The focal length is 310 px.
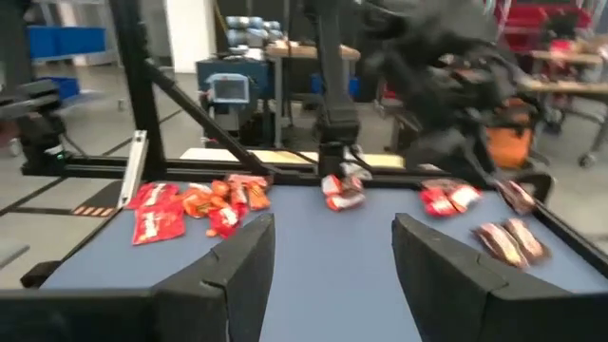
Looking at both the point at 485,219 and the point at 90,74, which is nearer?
the point at 485,219

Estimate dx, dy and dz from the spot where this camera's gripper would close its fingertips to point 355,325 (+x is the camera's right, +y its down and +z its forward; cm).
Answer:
(4.3, 14.8, 22.4)

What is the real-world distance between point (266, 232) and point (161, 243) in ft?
1.377

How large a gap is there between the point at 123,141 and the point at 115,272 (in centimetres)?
286.5

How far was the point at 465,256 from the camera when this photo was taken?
0.074 meters

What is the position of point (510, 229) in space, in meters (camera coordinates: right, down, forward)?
(0.314, 0.088, 0.467)

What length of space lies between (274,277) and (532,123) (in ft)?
9.988

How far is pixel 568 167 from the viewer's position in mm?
2898

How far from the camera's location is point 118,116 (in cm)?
355.4

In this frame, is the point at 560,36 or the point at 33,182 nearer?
the point at 33,182

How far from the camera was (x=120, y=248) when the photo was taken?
1.422ft

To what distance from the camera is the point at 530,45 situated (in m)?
3.771

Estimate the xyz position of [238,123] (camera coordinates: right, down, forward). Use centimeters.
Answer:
(-60.2, -43.1, 274.1)

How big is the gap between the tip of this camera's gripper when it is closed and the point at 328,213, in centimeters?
42.9

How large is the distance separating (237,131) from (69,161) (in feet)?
7.061

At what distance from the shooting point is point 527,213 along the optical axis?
0.546 meters

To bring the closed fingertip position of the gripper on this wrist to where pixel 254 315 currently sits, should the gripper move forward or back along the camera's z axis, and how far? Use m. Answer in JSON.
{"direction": "back", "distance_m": 0.030}

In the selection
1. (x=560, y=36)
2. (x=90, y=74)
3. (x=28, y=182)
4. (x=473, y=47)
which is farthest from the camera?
(x=90, y=74)

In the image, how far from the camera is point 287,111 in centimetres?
294.0

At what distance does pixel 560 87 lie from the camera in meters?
2.733

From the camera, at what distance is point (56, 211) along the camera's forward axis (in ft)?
6.250

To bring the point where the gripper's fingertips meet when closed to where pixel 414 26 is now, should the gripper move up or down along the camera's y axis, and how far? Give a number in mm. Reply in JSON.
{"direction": "up", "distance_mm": 176}

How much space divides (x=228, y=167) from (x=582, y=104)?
4.285 meters

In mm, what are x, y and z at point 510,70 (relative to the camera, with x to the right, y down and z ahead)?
(226, -112, 336)

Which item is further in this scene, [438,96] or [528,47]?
[528,47]

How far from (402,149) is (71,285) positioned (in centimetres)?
225.5

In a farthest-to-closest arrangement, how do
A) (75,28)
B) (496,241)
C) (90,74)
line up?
(90,74)
(75,28)
(496,241)
